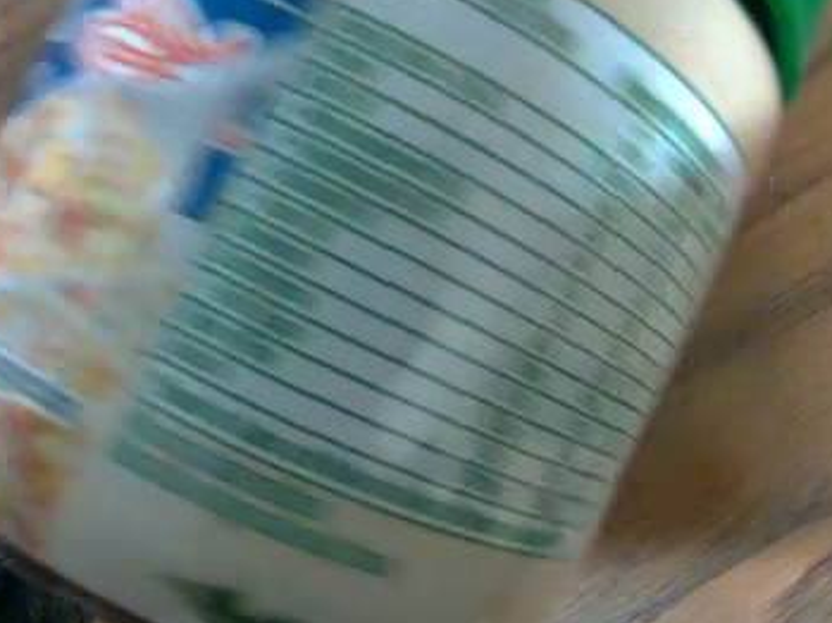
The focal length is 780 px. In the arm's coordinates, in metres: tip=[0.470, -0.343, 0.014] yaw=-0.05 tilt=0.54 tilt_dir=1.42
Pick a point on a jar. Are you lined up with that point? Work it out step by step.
Jar: at (346, 278)
Spot straight below the gripper: (448, 543)
Gap right in the picture ~ -0.012 m
Gap up in the picture ~ 0.032 m
Picture right, in the arm's axes = (cos(yaw), sin(yaw)) = (cos(-0.05), sin(-0.05)) = (0.999, -0.050)
Picture up, in the arm's axes = (-sin(yaw), cos(yaw)) = (0.050, 0.999)
Move = gap right * picture right + gap up * picture up = -0.012 * (0.999, -0.050) + 0.032 * (0.050, 0.999) = (-0.010, 0.033) m
Goal = tip + move = (0.470, -0.343) + (-0.010, 0.033) = (0.460, -0.310) m
Distance to move = sqrt((-0.010)**2 + 0.033**2) = 0.034 m
Lined up (within 0.02 m)? 0.034 >= 0.02, so no
